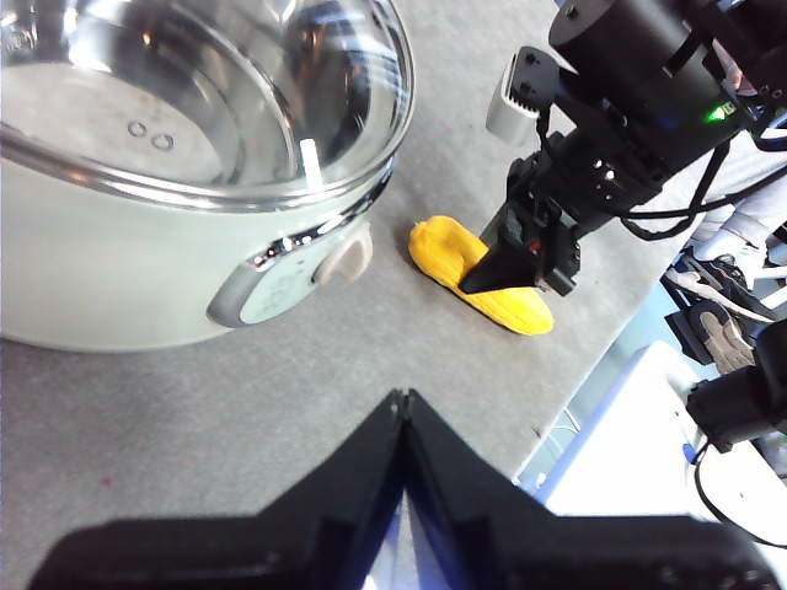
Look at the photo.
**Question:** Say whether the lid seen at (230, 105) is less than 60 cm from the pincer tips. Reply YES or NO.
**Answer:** YES

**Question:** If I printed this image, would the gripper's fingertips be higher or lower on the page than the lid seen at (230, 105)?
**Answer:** lower

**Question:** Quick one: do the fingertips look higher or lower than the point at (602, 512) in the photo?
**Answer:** higher

